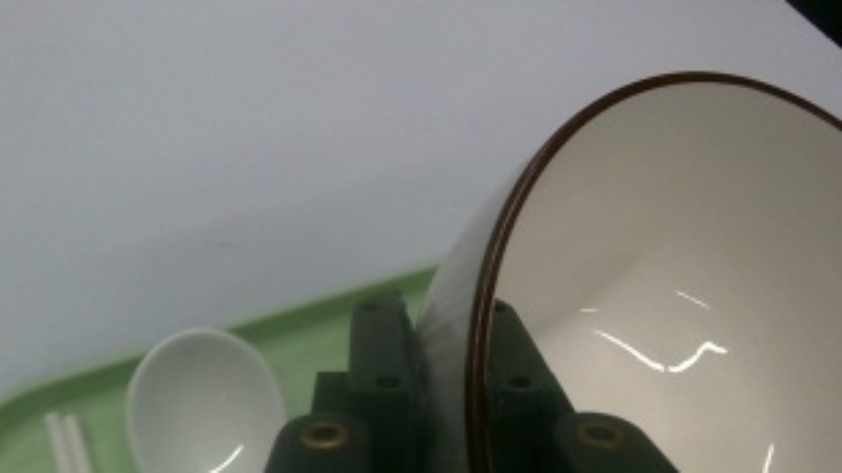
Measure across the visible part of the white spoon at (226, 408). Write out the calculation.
True span ~ 4.5 cm
Endpoints: (134, 455), (278, 383)
Apparent span = sqrt((278 - 134)**2 + (455 - 383)**2) = 161 px
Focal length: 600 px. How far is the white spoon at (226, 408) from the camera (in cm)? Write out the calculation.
Distance from the camera = focal length * true span / apparent span = 600 * 4.5 / 161 = 16.8 cm
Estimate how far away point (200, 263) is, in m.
0.212
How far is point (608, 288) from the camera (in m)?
0.140
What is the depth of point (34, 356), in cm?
18.2
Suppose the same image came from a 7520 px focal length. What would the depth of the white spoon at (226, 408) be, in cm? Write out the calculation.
Distance from the camera = focal length * true span / apparent span = 7520 * 4.5 / 161 = 210.2 cm
